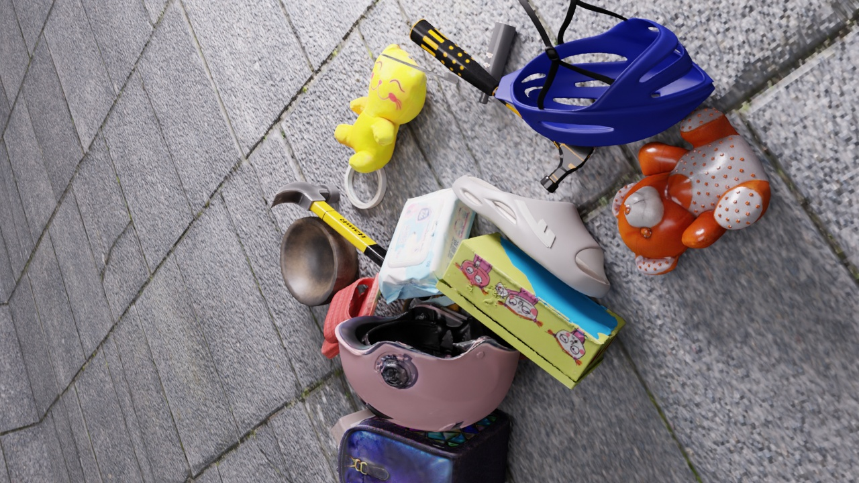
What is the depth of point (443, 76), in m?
0.87
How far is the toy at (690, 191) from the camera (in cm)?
70.0
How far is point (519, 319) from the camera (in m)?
0.76
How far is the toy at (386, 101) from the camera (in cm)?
98.6
